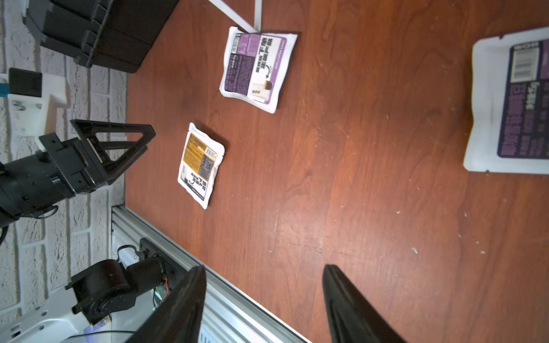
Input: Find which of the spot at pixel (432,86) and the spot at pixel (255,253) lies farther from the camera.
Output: spot at pixel (255,253)
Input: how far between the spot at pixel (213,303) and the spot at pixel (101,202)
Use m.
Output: 0.496
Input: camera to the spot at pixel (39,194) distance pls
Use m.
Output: 0.217
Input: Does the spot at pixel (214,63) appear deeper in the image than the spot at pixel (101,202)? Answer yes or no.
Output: no
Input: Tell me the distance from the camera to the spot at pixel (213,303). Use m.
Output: 0.359
